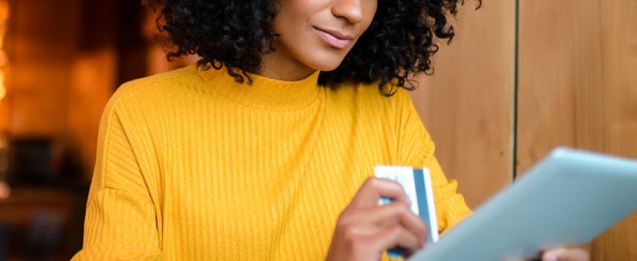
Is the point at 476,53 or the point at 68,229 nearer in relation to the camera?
the point at 476,53

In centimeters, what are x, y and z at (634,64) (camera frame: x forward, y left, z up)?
(213, -70, 15)

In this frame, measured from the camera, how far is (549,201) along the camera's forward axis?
3.38 feet

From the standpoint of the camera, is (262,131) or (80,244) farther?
(80,244)

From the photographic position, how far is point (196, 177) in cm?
164

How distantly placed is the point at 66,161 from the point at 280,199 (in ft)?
33.6

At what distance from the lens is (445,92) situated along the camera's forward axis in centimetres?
258

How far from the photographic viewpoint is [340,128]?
1.85 metres

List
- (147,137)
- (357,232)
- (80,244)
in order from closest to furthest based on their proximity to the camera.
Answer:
(357,232)
(147,137)
(80,244)

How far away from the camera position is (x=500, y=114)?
8.00ft

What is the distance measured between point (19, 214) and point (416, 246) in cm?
719

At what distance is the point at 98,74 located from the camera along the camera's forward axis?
11182 mm

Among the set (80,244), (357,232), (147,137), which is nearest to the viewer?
(357,232)

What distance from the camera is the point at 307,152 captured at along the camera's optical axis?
1.75 metres

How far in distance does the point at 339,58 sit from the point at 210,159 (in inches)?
11.7

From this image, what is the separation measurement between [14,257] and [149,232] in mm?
6730

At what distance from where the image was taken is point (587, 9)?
222 centimetres

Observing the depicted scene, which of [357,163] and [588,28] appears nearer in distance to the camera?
[357,163]

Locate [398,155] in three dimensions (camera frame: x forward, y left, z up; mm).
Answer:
(1849, -156, -49)

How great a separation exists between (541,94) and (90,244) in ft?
4.26

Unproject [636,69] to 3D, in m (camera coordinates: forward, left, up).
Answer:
(2.12, -0.70, 0.14)

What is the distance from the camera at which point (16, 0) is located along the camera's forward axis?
11.2 meters

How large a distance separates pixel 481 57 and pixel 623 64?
0.42 m
